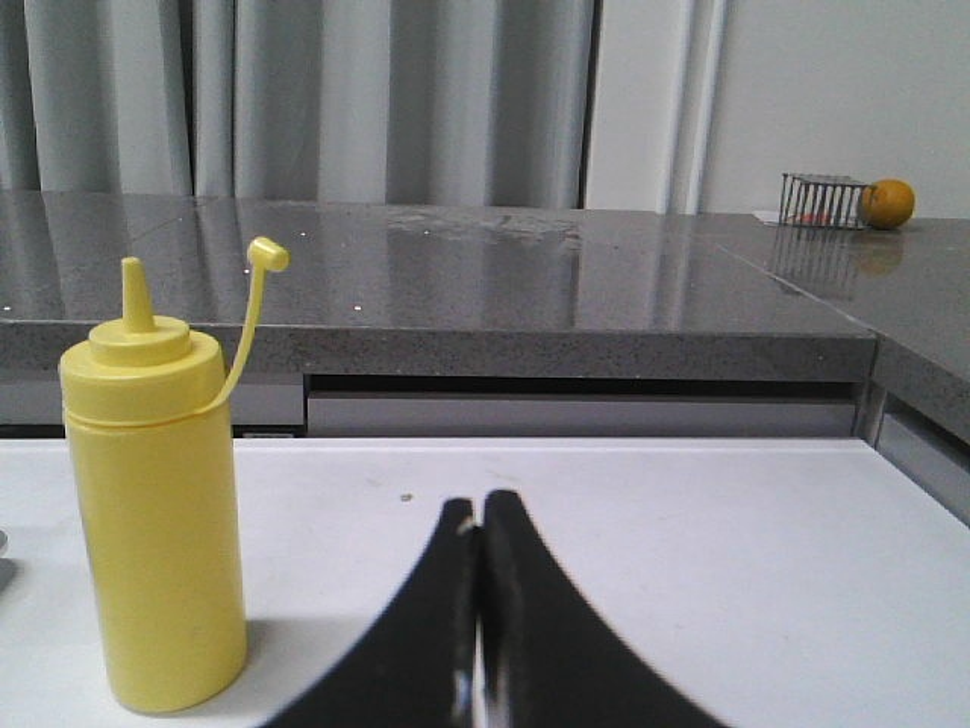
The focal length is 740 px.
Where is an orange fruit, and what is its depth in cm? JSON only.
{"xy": [888, 202], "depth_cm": 103.9}
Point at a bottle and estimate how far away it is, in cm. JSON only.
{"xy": [152, 516], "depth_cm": 30.0}
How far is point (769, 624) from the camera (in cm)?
40.8
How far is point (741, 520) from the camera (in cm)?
50.4
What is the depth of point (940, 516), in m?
0.52
